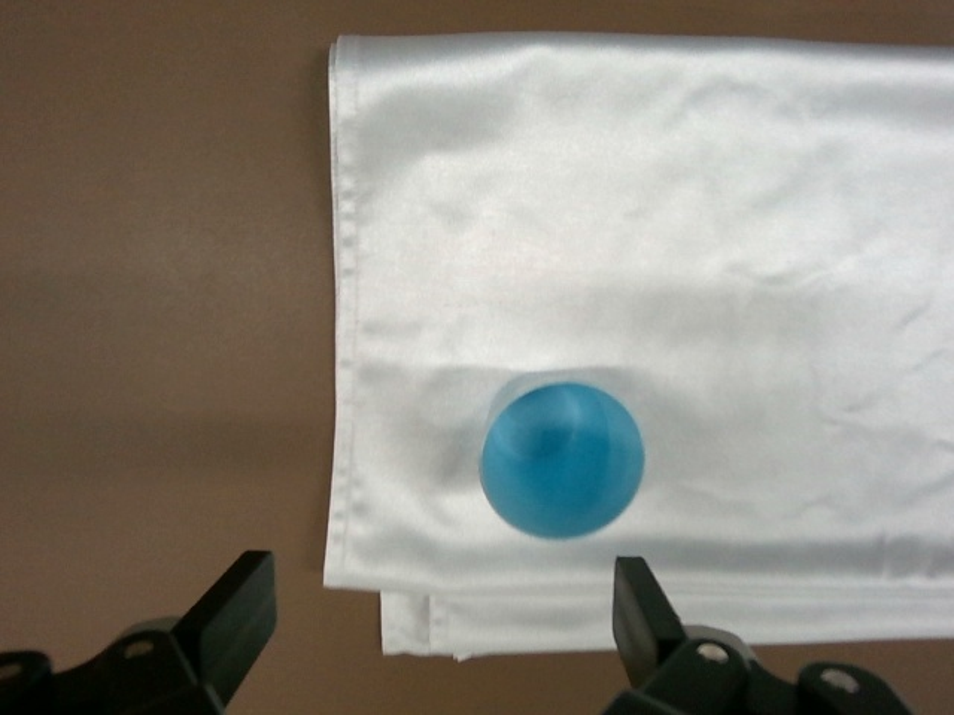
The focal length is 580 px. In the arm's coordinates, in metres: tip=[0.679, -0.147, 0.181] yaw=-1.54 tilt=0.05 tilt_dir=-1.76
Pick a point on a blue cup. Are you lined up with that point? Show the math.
Blue cup: at (564, 458)
Going straight down, the gripper lands at: (448, 440)
Gap right in the image ≈ 0.064 m
Gap up in the image ≈ -0.007 m
Image right, in the arm's axes = (cos(yaw), sin(yaw)) = (cos(-1.54), sin(-1.54)) = (0.031, -1.000)
Image up, in the arm's axes = (-sin(yaw), cos(yaw)) = (1.000, 0.031)
Move = gap right * image right + gap up * image up = 0.064 * (0.031, -1.000) + (-0.007) * (1.000, 0.031) = (-0.005, -0.064) m
New position = tip + move = (0.679, -0.147) + (-0.005, -0.064) = (0.674, -0.211) m
Length of the move = sqrt((-0.005)^2 + (-0.064)^2) = 0.064 m
Lined up (within 0.02 m)? 0.064 >= 0.02, so no
